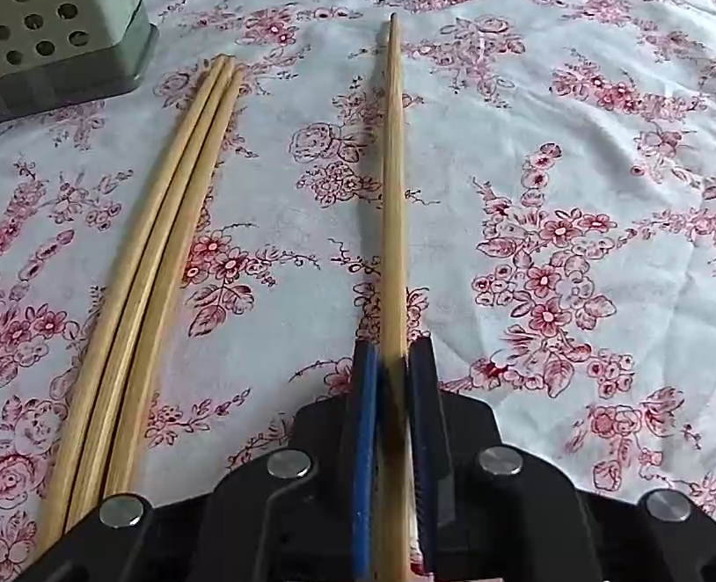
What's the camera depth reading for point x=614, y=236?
Point x=614, y=236 is at a depth of 149 mm.
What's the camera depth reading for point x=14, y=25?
Relative to the camera, point x=14, y=25 sits at a depth of 177 mm.
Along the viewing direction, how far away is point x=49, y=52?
The distance between the lens and point x=49, y=52 is 194 mm.
